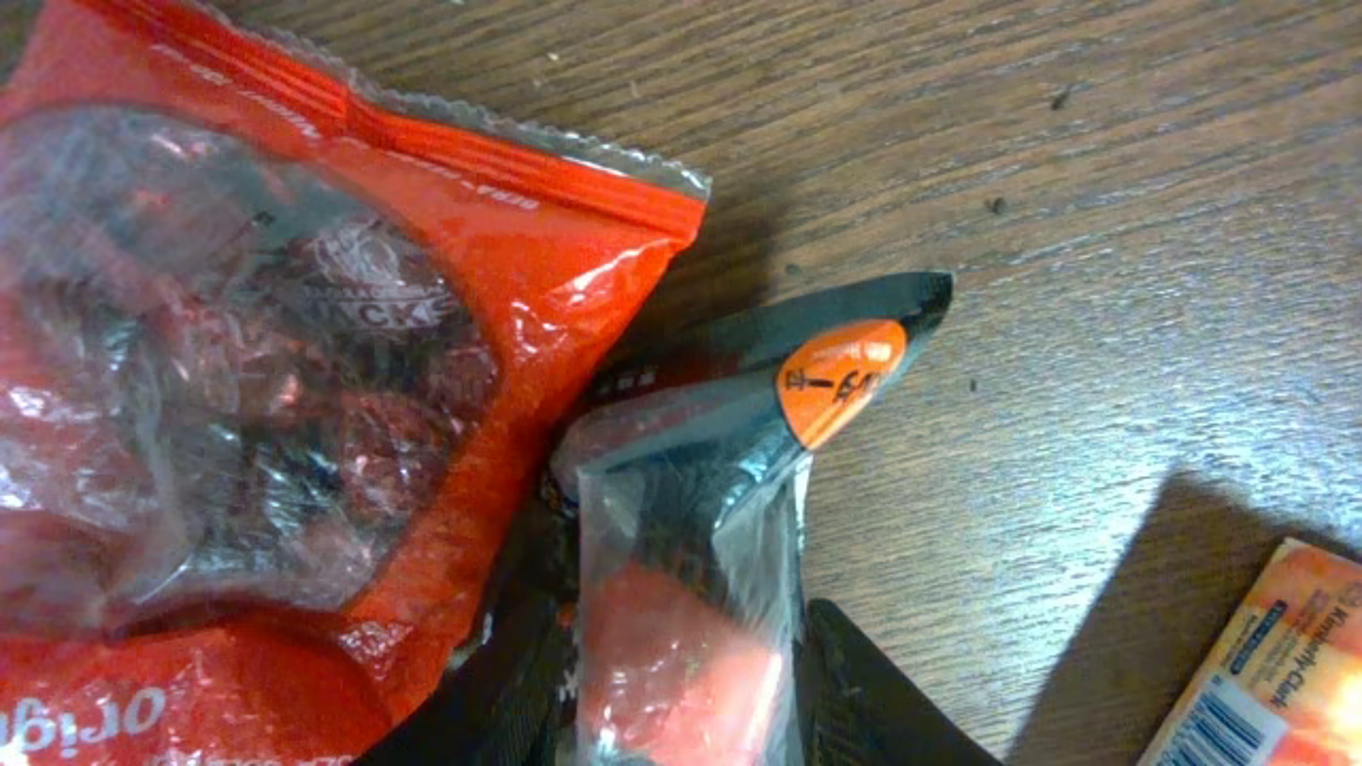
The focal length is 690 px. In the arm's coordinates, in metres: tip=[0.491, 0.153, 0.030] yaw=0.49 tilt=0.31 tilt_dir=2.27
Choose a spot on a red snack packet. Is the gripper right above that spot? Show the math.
Red snack packet: pixel (333, 267)
Spot straight below the gripper: (673, 633)
Gap right in the picture ≈ -0.046 m
Gap up in the picture ≈ 0.050 m
Picture right, in the arm's axes = (cos(yaw), sin(yaw)) = (cos(0.49), sin(0.49)) = (0.882, 0.471)
Picture up, in the arm's axes = (-sin(yaw), cos(yaw)) = (-0.471, 0.882)
Move = gap right × picture right + gap up × picture up = -0.046 × (0.882, 0.471) + 0.050 × (-0.471, 0.882) = (-0.064, 0.022) m
Target = tip + move = (0.491, 0.153) + (-0.064, 0.022) = (0.427, 0.175) m
Length of the move = √((-0.064)² + 0.022²) = 0.068 m
Lined up (within 0.02 m)? 0.068 ≥ 0.02, so no
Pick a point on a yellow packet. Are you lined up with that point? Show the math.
Yellow packet: pixel (1269, 705)
Spot straight below the gripper: (673, 633)
Gap right in the picture ≈ 0.093 m
Gap up in the picture ≈ -0.018 m
Picture right, in the arm's axes = (cos(yaw), sin(yaw)) = (cos(0.49), sin(0.49)) = (0.882, 0.471)
Picture up, in the arm's axes = (-sin(yaw), cos(yaw)) = (-0.471, 0.882)
Move = gap right × picture right + gap up × picture up = 0.093 × (0.882, 0.471) + (-0.018) × (-0.471, 0.882) = (0.091, 0.028) m
Target = tip + move = (0.491, 0.153) + (0.091, 0.028) = (0.582, 0.181) m
Length of the move = √(0.091² + 0.028²) = 0.095 m
Lined up (within 0.02 m)? 0.095 ≥ 0.02, so no
